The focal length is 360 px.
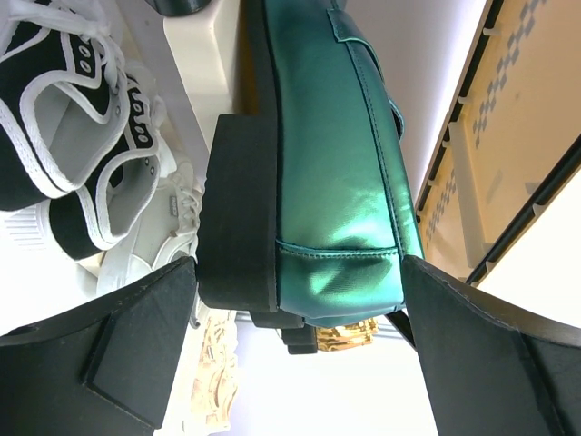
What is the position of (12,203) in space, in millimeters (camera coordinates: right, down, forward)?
(-179, -9, 222)

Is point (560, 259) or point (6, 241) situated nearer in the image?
point (560, 259)

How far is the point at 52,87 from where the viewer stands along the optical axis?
25.8cm

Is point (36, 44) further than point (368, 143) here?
Yes

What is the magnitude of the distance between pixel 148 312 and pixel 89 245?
208 millimetres

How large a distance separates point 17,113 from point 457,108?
0.428 meters

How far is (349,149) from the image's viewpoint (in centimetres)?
16.2

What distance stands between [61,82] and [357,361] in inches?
38.07

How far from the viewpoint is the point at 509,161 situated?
291 mm

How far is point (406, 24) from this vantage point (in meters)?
0.398

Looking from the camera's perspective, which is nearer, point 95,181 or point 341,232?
point 341,232

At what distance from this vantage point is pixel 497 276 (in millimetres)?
286

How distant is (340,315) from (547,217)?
157 mm

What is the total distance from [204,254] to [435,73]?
0.404 meters

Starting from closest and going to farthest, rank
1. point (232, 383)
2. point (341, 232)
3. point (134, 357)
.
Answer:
1. point (134, 357)
2. point (341, 232)
3. point (232, 383)

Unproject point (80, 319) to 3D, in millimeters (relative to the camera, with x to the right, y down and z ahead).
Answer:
(-50, 24, 82)

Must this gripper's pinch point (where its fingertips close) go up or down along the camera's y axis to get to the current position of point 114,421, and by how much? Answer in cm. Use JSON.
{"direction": "down", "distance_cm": 3.0}

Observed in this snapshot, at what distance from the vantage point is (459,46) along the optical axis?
0.410 meters

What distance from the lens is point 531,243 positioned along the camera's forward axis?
0.242m

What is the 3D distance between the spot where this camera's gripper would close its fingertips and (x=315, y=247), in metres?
0.010

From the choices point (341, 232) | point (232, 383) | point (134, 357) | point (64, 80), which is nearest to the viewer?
point (134, 357)

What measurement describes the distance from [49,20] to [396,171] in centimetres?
24.8

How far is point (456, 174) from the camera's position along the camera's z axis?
1.313 feet

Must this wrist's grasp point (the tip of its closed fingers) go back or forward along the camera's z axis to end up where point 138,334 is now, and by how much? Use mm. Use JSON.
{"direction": "back", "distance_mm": 52}

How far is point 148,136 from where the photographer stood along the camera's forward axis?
1.054 ft

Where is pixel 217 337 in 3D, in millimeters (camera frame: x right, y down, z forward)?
(-154, 235, 699)

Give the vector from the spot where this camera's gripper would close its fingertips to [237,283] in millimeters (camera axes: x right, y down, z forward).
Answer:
(-26, 9, 2)
